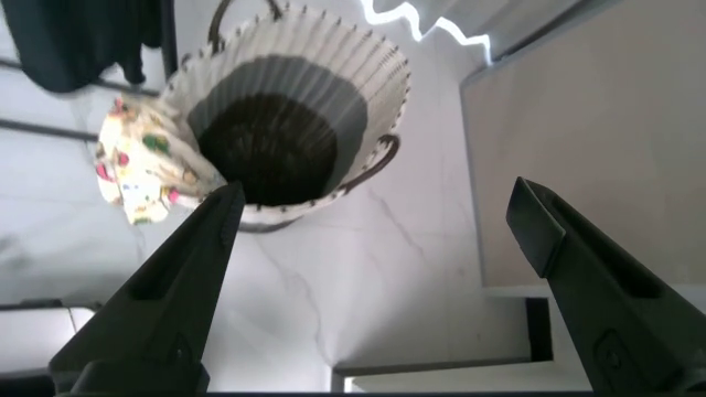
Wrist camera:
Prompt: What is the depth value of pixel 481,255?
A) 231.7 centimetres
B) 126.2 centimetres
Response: B

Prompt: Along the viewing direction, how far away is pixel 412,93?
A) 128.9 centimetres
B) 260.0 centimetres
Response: A

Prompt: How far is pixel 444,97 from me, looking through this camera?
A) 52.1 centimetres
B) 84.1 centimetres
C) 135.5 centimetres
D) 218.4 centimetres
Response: C

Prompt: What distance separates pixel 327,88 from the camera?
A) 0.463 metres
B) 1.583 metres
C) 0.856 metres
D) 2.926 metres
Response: C

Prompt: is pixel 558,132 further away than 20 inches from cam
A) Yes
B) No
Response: A

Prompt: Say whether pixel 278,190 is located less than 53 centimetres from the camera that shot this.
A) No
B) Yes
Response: A

